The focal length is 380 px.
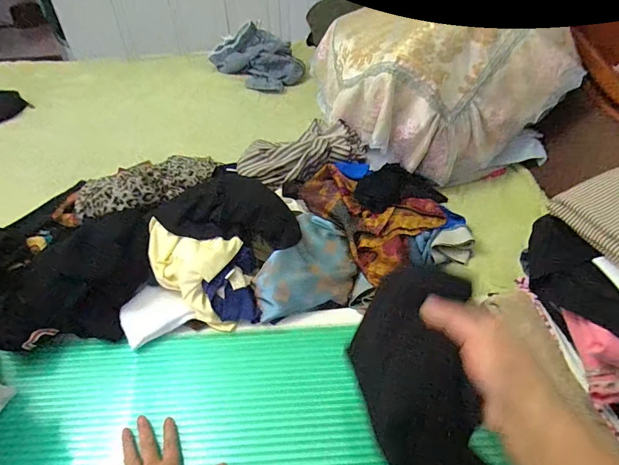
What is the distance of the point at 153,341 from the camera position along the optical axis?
64.6 centimetres

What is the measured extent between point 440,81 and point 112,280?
797 millimetres

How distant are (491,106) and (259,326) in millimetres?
693

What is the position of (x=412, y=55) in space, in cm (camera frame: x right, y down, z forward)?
(21.6, -37.0, 80.3)

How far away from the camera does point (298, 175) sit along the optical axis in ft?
3.080

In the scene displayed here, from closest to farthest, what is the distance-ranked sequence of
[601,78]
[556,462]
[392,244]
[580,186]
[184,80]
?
[556,462] → [580,186] → [392,244] → [601,78] → [184,80]

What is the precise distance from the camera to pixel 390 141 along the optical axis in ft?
2.873

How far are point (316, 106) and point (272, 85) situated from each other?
0.700ft

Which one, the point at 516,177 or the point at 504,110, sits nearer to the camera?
the point at 504,110

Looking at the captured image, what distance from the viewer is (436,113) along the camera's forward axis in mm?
838

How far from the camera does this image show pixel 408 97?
834 millimetres

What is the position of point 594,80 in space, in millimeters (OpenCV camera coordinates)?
(635, -338, 854)

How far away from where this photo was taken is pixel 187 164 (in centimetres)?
115.8

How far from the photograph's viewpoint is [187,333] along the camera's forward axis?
66.2cm

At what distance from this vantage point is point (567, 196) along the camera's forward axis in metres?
0.475

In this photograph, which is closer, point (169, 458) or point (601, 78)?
point (169, 458)

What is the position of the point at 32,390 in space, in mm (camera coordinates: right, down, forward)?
(-429, 244, 595)

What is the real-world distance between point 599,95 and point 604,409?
70.7 cm

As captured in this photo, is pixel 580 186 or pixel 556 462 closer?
pixel 556 462

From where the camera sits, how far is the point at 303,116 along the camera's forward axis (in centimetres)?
137.7

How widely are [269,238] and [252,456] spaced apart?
0.361 meters

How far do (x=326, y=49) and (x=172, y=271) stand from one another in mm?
896

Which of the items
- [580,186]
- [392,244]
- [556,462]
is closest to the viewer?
[556,462]
